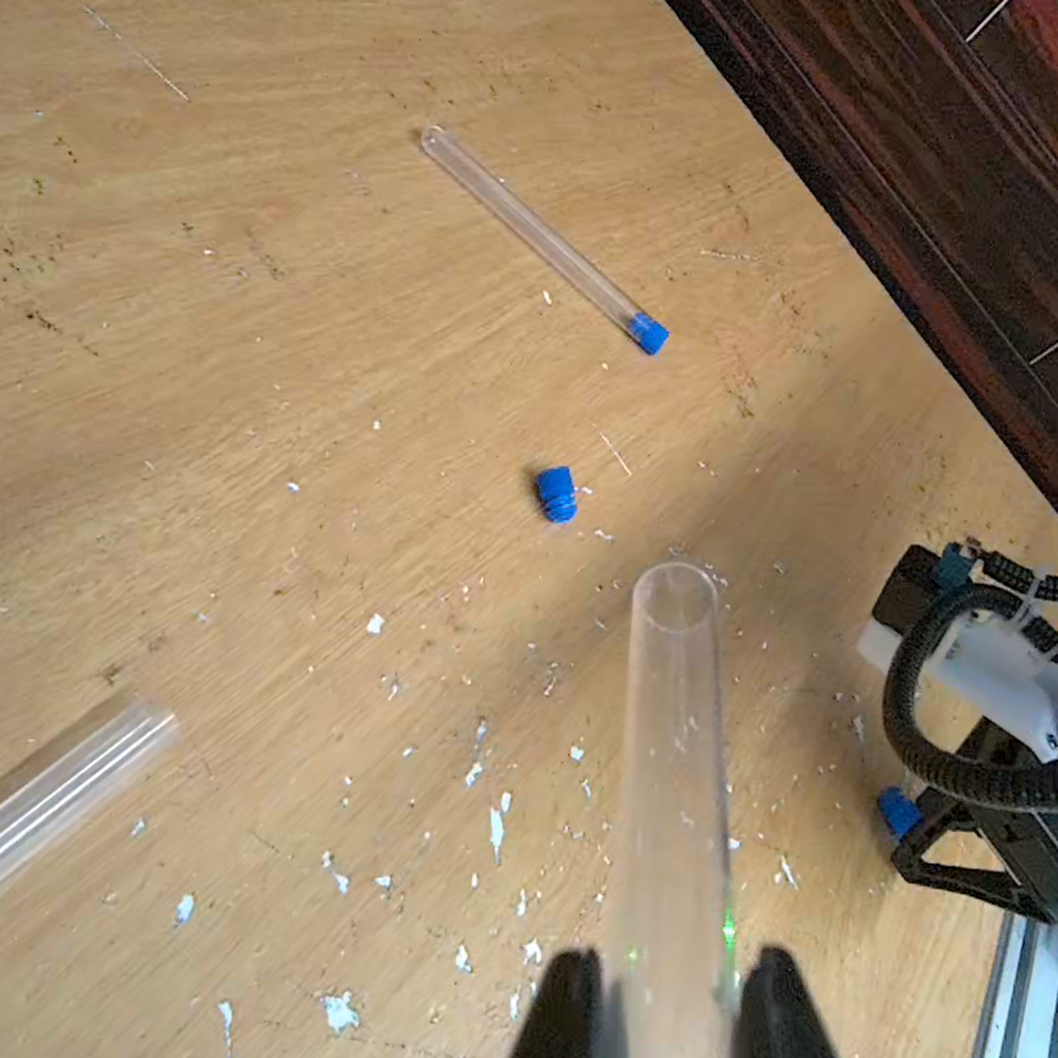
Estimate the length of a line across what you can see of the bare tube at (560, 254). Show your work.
Physical size ≈ 16.4 cm
Edge pixels: (423, 130), (661, 346)
Size in pixels = √((661 - 423)² + (346 - 130)²) = 321 px
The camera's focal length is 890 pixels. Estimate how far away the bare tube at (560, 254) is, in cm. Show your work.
Distance from the camera = focal length · physical size / size in pixels = 890 · 16.4 / 321 = 45.5 cm
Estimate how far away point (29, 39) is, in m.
0.349
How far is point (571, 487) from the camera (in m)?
0.402
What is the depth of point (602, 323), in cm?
49.1
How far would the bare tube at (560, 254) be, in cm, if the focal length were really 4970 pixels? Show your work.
Distance from the camera = focal length · physical size / size in pixels = 4970 · 16.4 / 321 = 253.9 cm
